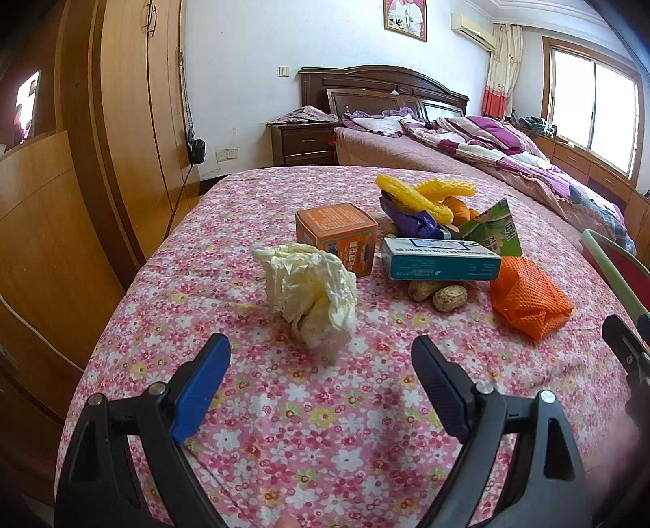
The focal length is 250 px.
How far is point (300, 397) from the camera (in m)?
0.117
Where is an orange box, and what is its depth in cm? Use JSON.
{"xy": [341, 230], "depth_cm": 16.2}
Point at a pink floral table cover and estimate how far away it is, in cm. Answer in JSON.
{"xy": [339, 439], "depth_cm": 9.9}
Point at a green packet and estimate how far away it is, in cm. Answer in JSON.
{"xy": [492, 228], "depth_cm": 19.2}
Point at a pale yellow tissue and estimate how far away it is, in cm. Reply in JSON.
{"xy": [310, 284], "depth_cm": 13.2}
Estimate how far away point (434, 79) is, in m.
1.916
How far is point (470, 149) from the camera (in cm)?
101.1
